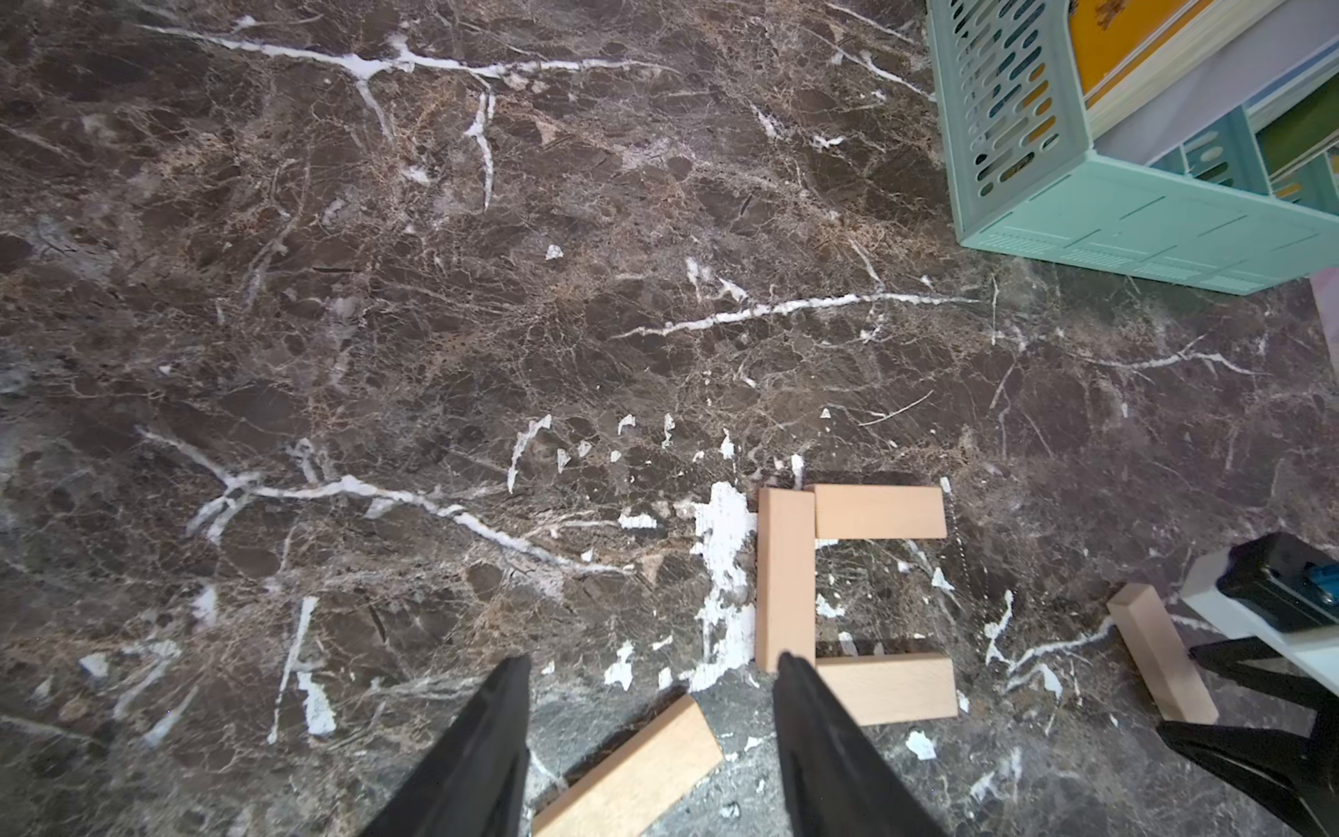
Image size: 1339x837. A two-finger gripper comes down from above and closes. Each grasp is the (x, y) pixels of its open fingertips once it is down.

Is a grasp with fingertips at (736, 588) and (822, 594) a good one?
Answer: Yes

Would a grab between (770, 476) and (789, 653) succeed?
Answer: Yes

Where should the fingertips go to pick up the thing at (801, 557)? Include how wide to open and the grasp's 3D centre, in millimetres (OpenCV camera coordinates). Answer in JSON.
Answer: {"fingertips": [[842, 467], [849, 557]], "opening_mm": 50, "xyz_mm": [115, 53, 280]}

